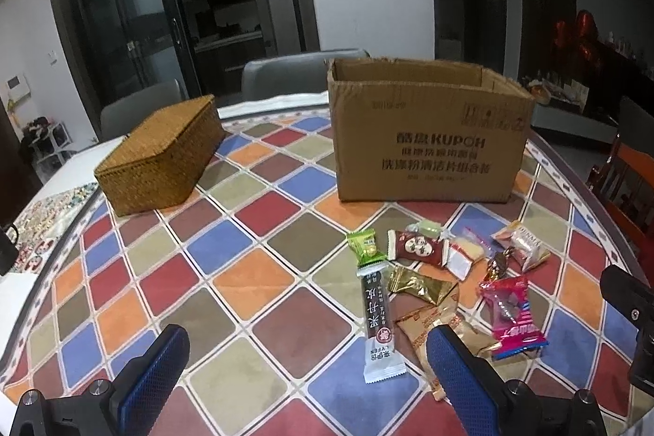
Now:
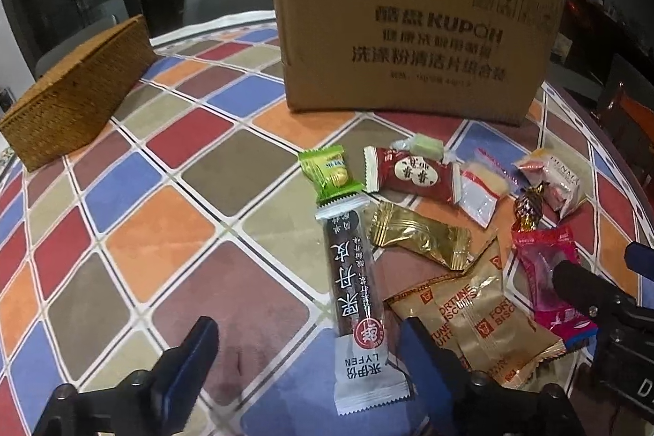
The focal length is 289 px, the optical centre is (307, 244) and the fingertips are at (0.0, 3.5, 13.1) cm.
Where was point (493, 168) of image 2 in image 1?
[474, 240]
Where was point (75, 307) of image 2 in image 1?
[187, 322]
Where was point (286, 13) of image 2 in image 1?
[340, 139]
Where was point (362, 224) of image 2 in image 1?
[384, 279]
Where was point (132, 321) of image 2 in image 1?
[237, 331]
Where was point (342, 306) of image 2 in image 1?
[370, 322]
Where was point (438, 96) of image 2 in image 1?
[441, 189]
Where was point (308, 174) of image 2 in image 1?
[353, 248]
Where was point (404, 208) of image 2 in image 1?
[409, 269]
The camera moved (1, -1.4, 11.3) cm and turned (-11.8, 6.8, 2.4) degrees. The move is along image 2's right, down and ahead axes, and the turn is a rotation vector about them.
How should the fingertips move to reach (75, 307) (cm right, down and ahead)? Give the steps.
Match in image 1: (187, 322)
Lens distortion: too large to triangulate
Depth by eye ≈ 14.7 cm
Right of the camera ≈ -15.9 cm
Down from the camera ≈ 4.3 cm
From the fingertips = (right, down, depth) - fingertips = (-15.9, 4.3, 14.7) - (0.0, 3.5, 13.1) = (-15.9, 0.8, 1.6) cm
Between the fingers? no
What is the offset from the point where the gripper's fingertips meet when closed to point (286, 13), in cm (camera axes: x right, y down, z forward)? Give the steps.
Match in image 1: (340, 139)
Lens distortion: too large to triangulate
Depth by eye ≈ 14.8 cm
Right of the camera ≈ -1.4 cm
Down from the camera ≈ -15.6 cm
From the fingertips = (right, down, depth) - fingertips = (-1.4, -15.6, 14.8) - (0.0, 3.5, 13.1) = (-1.4, -19.1, 1.7) cm
Between the fingers? no
